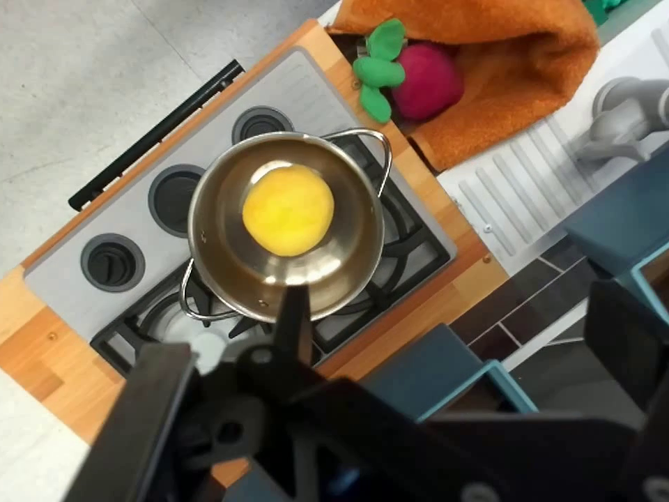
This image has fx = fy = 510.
Q: What's the camera depth reading for point (544,23)?
A: 342 mm
Q: depth from camera for point (109,424)
A: 94 mm
Q: i need the depth for point (10,432)
A: 1098 mm
Q: Is distance camera to point (141,60) smaller than 2200 mm? Return a boolean.
A: true
